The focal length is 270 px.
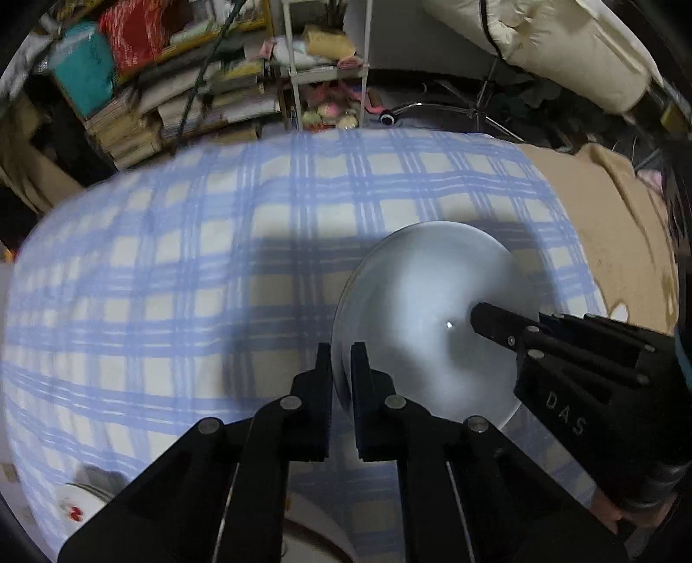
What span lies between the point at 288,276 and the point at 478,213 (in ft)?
0.527

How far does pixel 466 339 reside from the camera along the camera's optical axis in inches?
5.90

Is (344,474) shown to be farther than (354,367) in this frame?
Yes

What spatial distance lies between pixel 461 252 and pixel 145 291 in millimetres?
234

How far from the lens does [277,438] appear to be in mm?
61

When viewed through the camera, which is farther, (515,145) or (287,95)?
(287,95)

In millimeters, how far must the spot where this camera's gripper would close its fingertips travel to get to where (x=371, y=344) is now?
24

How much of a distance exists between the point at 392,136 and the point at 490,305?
19.7 cm

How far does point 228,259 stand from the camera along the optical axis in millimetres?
186

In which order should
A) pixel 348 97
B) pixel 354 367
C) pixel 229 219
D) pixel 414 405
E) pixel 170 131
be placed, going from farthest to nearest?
pixel 348 97
pixel 170 131
pixel 229 219
pixel 354 367
pixel 414 405

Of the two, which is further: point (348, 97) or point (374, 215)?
point (348, 97)

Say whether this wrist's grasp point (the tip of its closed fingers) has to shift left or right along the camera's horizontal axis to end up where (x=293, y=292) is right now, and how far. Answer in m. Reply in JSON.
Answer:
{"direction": "left", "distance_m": 0.032}

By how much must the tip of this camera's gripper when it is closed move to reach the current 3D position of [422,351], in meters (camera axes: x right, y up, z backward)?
(0.048, -0.007, -0.021)

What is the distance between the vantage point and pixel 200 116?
2.166 ft

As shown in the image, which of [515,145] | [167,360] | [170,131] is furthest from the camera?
[170,131]

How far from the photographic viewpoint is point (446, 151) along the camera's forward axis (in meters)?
0.232

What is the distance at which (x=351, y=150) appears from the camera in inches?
9.04

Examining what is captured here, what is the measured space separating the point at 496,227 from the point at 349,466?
21.1cm

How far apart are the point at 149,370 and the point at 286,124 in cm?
88.9

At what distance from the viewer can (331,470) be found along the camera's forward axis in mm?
139

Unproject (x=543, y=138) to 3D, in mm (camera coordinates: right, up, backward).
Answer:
(977, 693, -873)

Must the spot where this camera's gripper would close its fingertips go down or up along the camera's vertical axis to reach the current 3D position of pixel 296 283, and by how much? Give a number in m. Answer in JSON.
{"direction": "up", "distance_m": 0.034}

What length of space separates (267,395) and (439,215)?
182 mm

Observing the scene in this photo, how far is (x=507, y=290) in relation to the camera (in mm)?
131

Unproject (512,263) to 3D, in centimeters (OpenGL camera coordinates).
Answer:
(9.2, 1.0, -12.3)

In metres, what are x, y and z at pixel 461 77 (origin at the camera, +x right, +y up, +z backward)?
(0.558, 0.950, -0.881)

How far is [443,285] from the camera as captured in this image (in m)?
0.149
